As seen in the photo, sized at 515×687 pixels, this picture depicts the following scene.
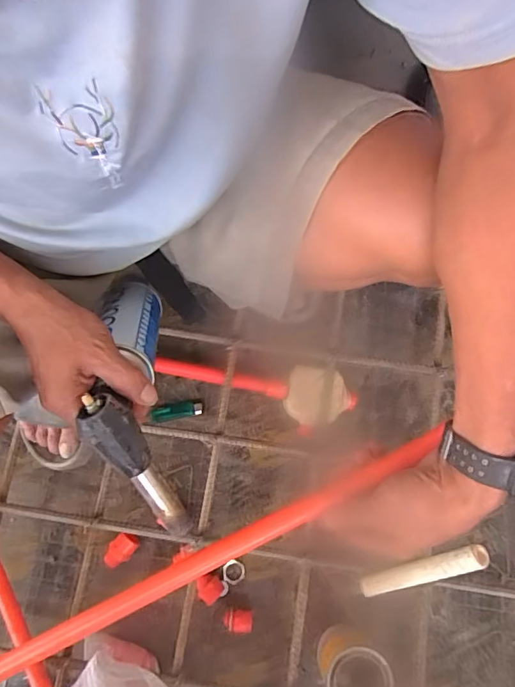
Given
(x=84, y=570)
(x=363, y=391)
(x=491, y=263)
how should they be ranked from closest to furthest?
(x=491, y=263) → (x=84, y=570) → (x=363, y=391)

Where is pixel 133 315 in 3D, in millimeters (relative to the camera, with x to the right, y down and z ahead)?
(-130, -30, 499)

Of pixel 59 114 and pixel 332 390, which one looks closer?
pixel 59 114

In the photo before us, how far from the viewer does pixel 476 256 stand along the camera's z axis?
0.284 metres

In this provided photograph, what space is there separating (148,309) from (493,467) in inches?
14.11

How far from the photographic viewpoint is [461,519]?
1.131 ft

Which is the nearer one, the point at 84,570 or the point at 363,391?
the point at 84,570

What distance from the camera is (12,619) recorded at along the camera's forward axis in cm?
61.6

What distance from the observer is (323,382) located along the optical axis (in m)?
0.730

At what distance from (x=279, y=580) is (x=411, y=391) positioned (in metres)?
0.360

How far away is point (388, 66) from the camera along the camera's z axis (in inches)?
25.22

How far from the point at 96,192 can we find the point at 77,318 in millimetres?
108

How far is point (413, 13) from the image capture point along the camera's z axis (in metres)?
0.227

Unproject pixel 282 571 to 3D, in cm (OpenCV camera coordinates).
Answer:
(3.6, 33.4, 69.5)

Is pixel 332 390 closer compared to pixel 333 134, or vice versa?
pixel 333 134

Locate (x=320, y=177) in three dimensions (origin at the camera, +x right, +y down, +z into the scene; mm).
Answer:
(48, -127, 362)

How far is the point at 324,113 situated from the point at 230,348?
16.24 inches

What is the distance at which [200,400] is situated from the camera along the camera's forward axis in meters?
0.772

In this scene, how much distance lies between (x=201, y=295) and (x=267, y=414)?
0.230 metres

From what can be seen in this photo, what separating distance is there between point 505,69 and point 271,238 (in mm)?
199

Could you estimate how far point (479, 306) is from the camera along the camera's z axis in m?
0.300

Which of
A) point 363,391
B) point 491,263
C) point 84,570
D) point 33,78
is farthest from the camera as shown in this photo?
point 363,391

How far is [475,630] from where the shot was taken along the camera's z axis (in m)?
0.696
